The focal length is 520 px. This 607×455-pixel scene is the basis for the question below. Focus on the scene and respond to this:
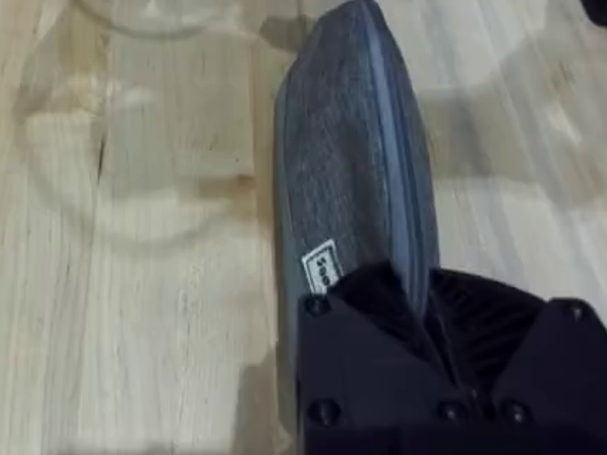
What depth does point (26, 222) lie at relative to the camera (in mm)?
277

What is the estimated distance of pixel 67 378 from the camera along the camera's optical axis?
24.5 cm

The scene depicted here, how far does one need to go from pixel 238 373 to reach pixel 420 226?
0.418ft

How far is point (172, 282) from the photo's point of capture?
277 mm

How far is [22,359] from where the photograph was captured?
246mm

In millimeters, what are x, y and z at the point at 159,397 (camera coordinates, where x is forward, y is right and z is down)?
(249, -70, 83)

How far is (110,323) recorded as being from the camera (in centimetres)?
26.1

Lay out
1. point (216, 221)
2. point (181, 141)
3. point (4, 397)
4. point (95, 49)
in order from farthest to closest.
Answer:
point (95, 49) → point (181, 141) → point (216, 221) → point (4, 397)

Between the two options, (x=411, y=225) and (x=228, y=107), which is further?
(x=228, y=107)

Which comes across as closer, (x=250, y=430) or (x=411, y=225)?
(x=411, y=225)

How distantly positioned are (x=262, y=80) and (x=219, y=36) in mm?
47

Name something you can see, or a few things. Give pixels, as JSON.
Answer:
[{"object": "bag", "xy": [350, 151]}]

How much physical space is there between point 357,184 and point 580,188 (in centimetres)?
22.2

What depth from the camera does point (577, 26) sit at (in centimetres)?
43.7

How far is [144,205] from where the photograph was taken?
0.29 meters

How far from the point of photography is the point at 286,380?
0.864 feet

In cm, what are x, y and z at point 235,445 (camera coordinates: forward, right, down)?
(24.5, -3.3, 10.5)

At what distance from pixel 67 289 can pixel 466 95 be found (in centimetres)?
29.4
